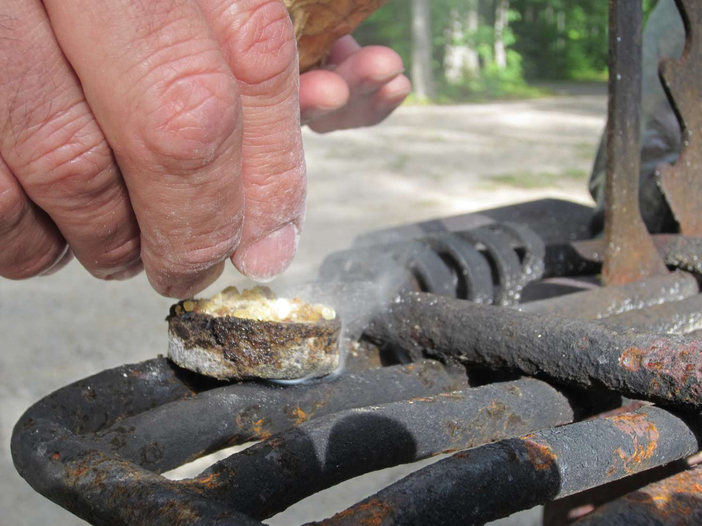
Input: What distance is the spot at pixel 110,156 from the camera at (centimeters)? Use a full sentence.
Output: The camera sees the spot at pixel 110,156 at a depth of 21.1 centimeters.
Input: Camera-to-charred resin cup at 253,336 range (centimeters)? Use a full sentence.
Output: The camera is separated from the charred resin cup at 253,336 by 22.9 centimeters.
Input: From where this photo was taken, how far away is the spot at pixel 635,427 (centimeters)? Use a full sentence.
Output: The camera sees the spot at pixel 635,427 at a depth of 20.3 centimeters.
Input: What depth would a depth sensor at the camera report for the spot at pixel 262,81 (centimeters)? Use a full sentence.
Output: The z-distance from the camera to the spot at pixel 262,81 is 21.3 centimeters.
Input: In this picture, how far from the camera is the spot at pixel 229,2 (centimeters)? Use a full sentence.
Output: The estimated depth of the spot at pixel 229,2 from the camera is 20.5 centimeters.
